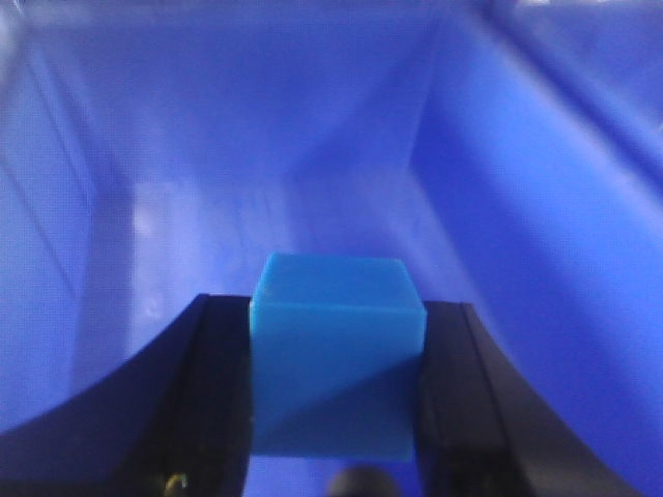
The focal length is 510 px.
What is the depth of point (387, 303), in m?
0.095
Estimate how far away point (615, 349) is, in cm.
27.6
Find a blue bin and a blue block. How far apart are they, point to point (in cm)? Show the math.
Blue bin: pixel (184, 142), depth ≈ 44.7 cm
Blue block: pixel (339, 321), depth ≈ 9.3 cm
Offset across the image ≈ 15.0 cm
Depth offset = 44.7 − 9.3 = 35.4 cm
Straight-line distance = √(offset across the image² + depth offset²) = √(15.0² + 35.4²) = 38.4 cm
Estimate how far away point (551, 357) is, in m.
0.331
